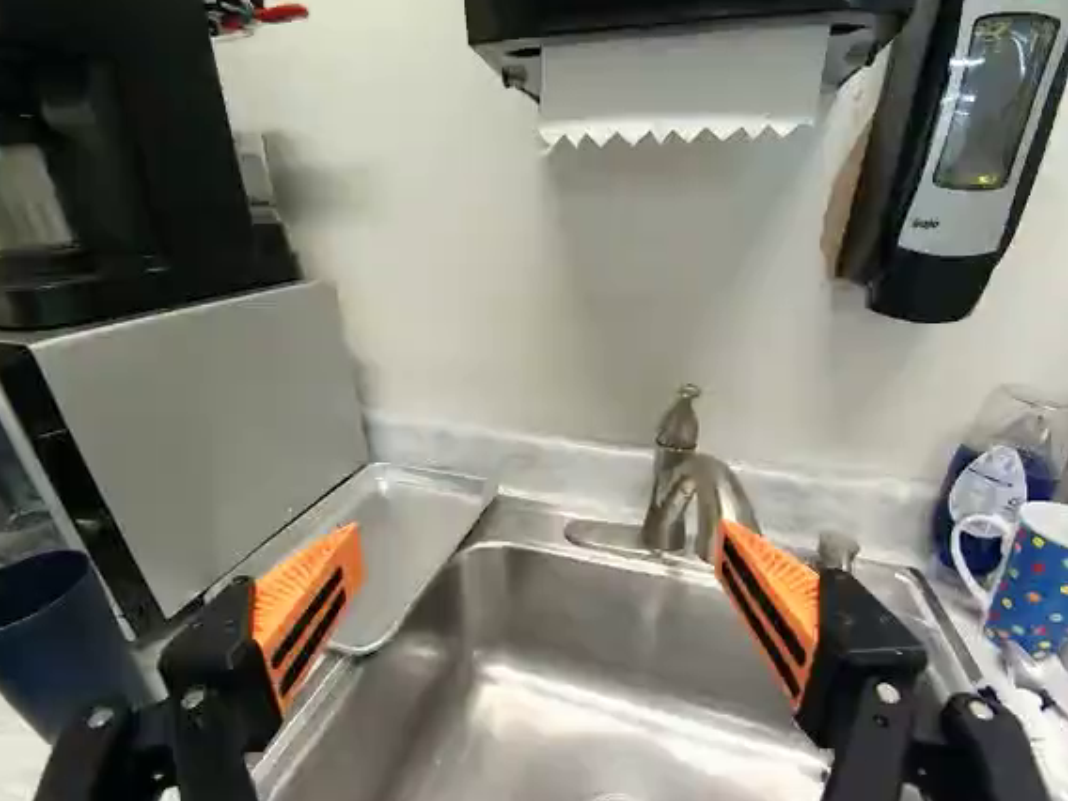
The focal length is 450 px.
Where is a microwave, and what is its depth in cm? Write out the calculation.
Location: (153, 442)
Endpoints: (124, 321), (157, 626)
Size in pixels = sqrt((157 - 124)^2 + (626 - 321)^2) = 307 px
Actual size ≈ 30.3 cm
Distance from the camera = focal length * actual size / size in pixels = 450 * 30.3 / 307 = 44.4 cm
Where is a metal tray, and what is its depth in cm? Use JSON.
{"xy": [412, 512], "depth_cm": 66.9}
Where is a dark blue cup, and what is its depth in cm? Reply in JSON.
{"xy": [36, 628], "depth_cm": 30.1}
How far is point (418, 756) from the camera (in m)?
0.526
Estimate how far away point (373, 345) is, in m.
0.722
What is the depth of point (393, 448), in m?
0.762
